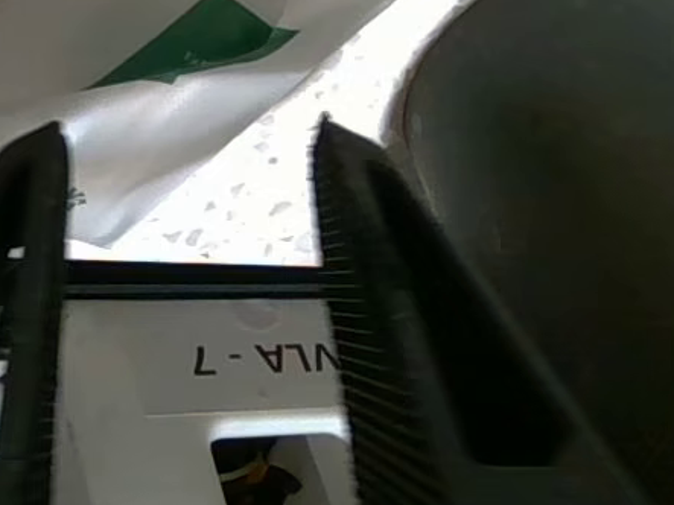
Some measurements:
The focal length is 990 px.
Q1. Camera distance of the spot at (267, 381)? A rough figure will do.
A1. 37cm

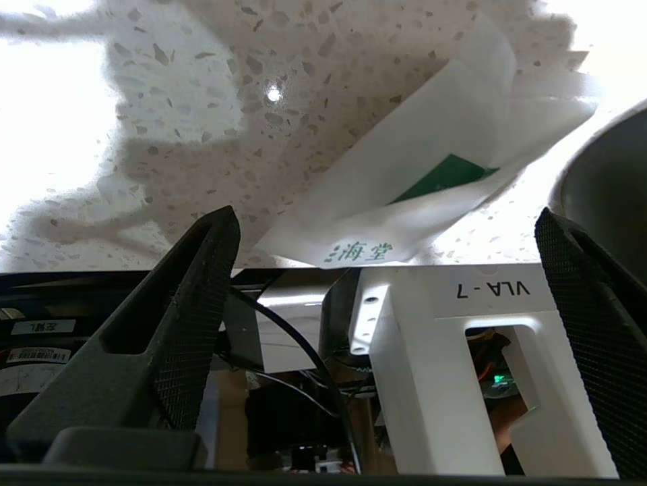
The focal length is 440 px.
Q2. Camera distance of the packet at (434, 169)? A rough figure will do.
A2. 11cm

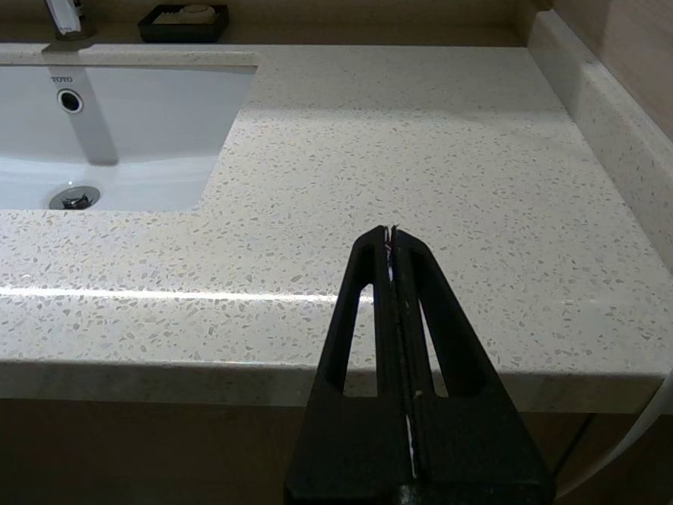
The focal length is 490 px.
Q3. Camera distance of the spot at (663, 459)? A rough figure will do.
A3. 29cm

